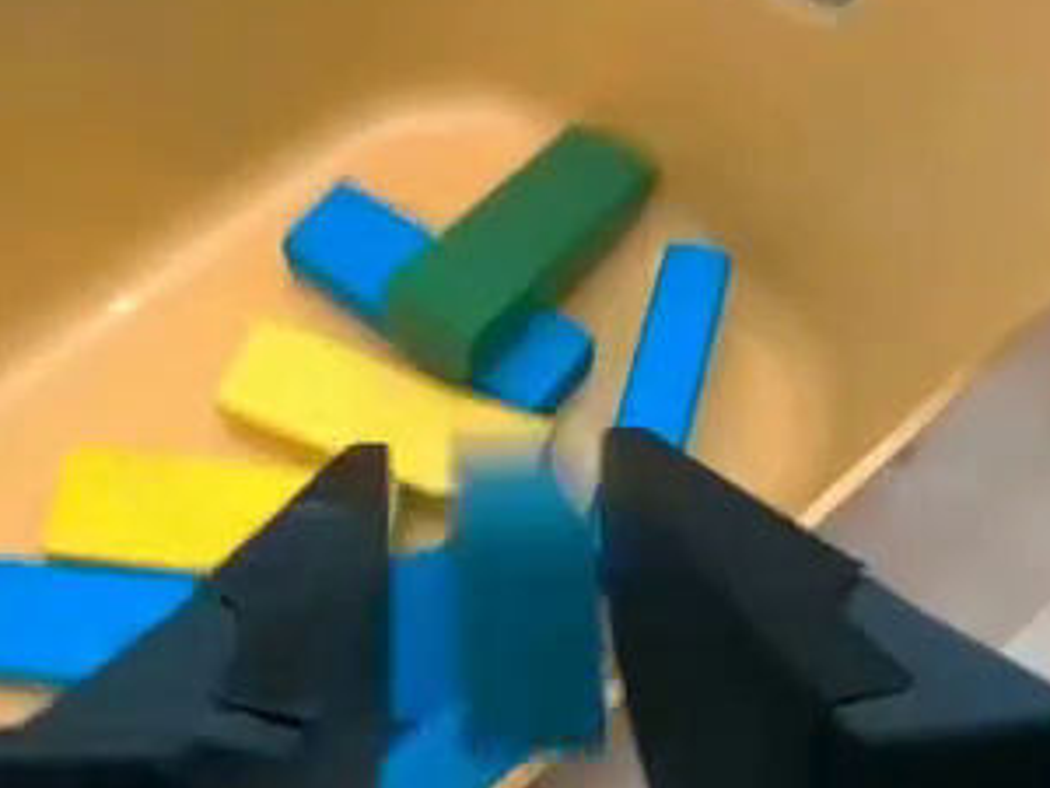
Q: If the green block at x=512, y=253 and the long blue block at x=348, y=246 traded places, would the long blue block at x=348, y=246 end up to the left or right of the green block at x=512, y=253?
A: right
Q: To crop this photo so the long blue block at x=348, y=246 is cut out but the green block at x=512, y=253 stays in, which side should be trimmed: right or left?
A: left
